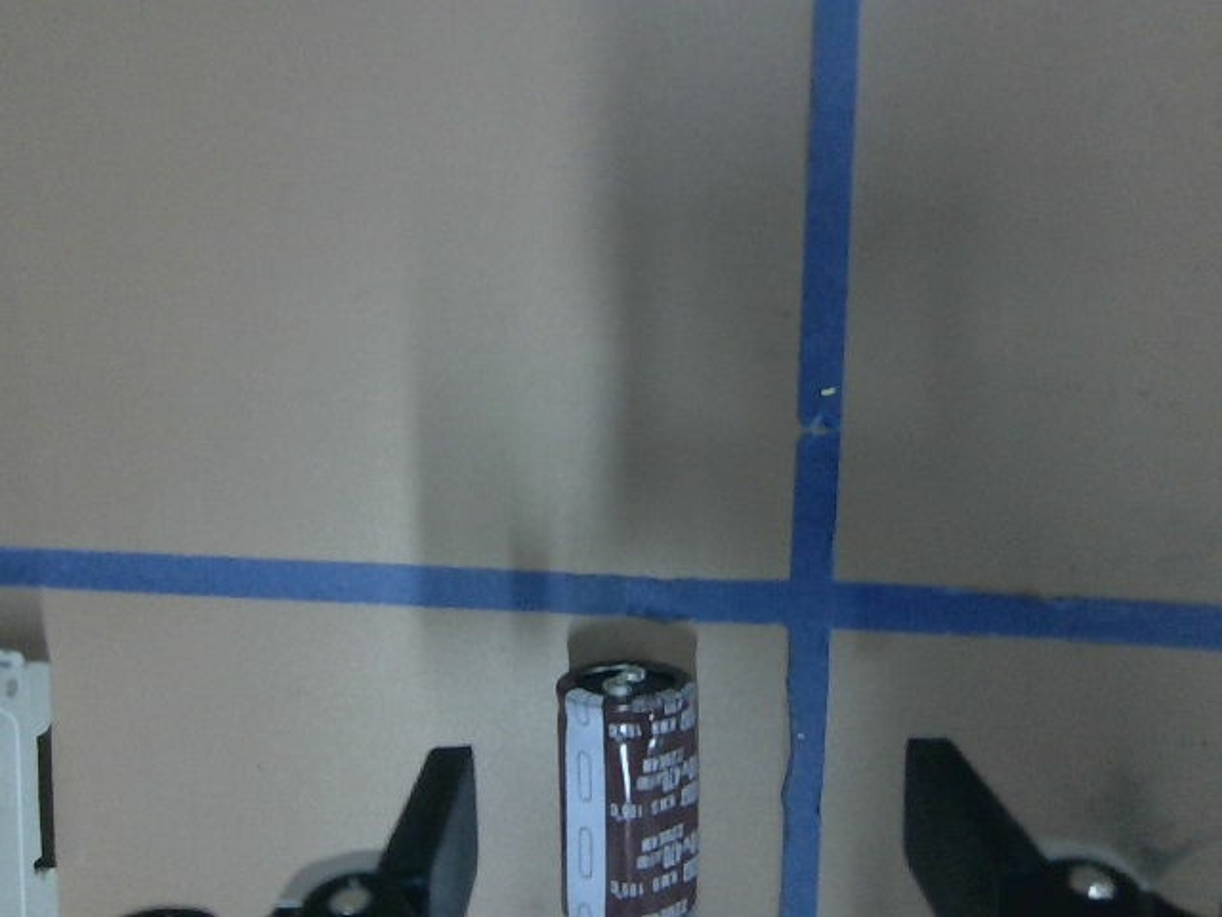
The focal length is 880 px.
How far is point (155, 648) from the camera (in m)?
0.219
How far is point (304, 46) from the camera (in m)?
0.206
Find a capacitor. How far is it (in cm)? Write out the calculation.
Pixel: (631, 763)
Edge pixels: (562, 789), (697, 789)
Apparent size = 697 - 562 = 135 px
Real size ≈ 2.9 cm
Depth = focal length × real size / apparent size = 880 × 2.9 / 135 = 18.9 cm
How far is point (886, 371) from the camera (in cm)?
19.9
